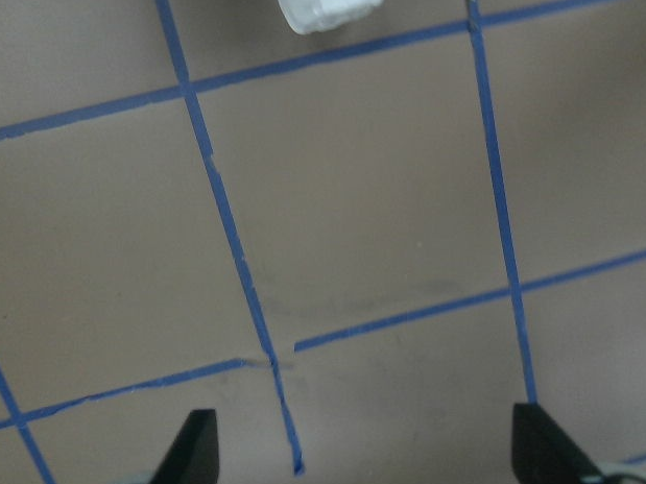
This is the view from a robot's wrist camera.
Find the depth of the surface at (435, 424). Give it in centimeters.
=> 48.5
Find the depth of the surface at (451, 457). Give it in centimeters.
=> 49.6
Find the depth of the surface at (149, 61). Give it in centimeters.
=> 38.3
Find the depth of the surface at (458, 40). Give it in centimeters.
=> 39.8
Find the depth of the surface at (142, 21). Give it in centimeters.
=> 37.5
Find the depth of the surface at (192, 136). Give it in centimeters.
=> 39.9
